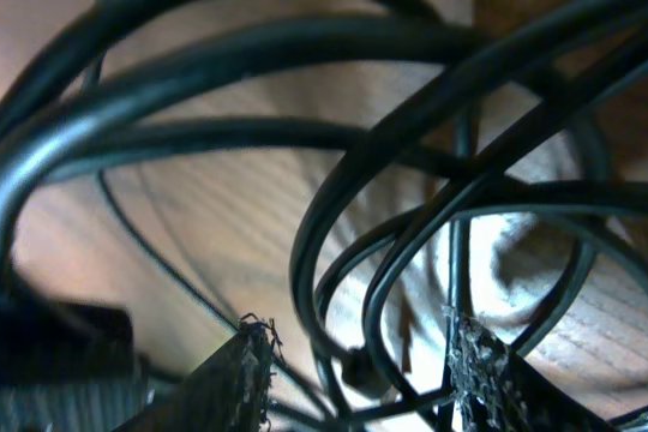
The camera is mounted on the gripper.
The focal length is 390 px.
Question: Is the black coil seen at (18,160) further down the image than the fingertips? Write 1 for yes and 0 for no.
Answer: 0

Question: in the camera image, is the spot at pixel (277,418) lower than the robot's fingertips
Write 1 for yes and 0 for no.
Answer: 1

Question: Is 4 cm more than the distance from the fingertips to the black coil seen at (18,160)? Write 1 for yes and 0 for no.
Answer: 0

